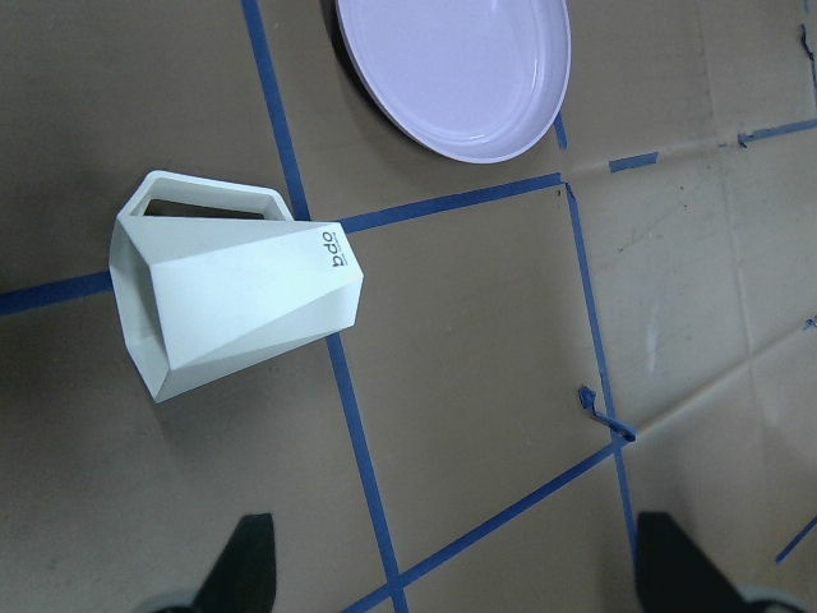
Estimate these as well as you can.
hmm, the plate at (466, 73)... left of my hand or right? Right
Estimate depth: the plate. Measure in cm. 42.7 cm
In the gripper's own frame, where vertically is the plate compared with the gripper's line of pointing? Measure in cm. Up: 19.8 cm
